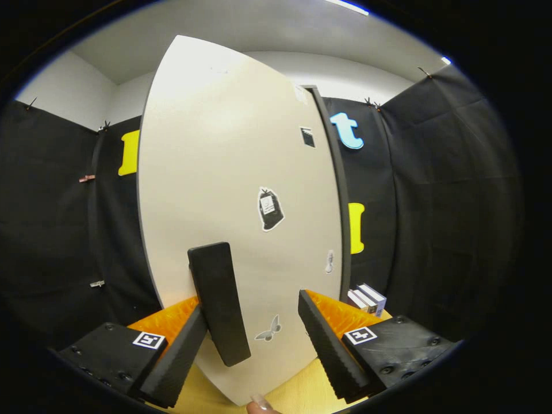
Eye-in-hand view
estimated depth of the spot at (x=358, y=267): 35 inches
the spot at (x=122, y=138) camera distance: 27 inches
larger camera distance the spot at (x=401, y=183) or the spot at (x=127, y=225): the spot at (x=401, y=183)
